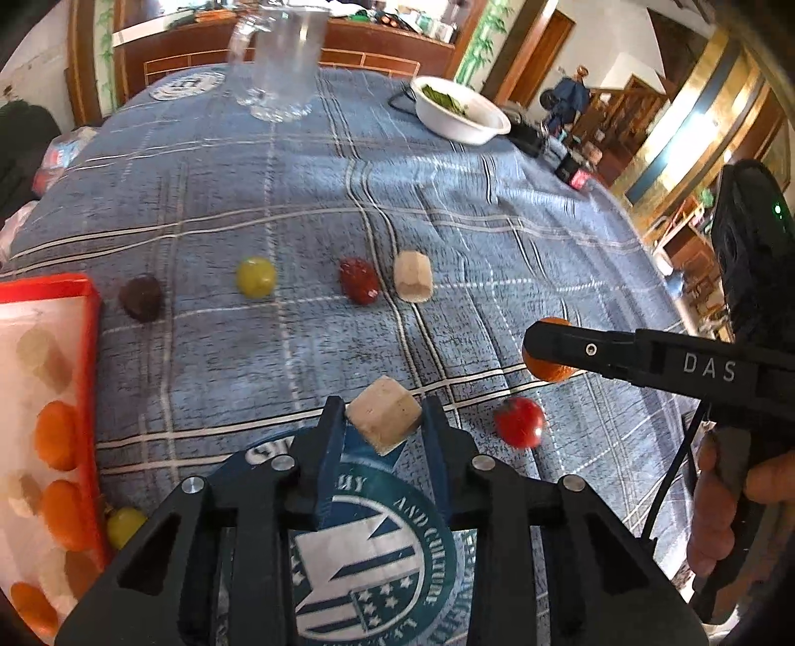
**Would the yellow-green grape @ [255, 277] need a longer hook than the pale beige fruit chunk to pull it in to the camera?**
yes

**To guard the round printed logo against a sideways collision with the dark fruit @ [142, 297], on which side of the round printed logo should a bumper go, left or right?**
left

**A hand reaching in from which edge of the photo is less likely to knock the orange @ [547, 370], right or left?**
left

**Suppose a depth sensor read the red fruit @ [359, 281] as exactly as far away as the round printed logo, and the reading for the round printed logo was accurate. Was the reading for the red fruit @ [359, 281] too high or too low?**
too low

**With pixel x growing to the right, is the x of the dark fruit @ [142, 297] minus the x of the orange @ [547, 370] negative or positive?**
negative

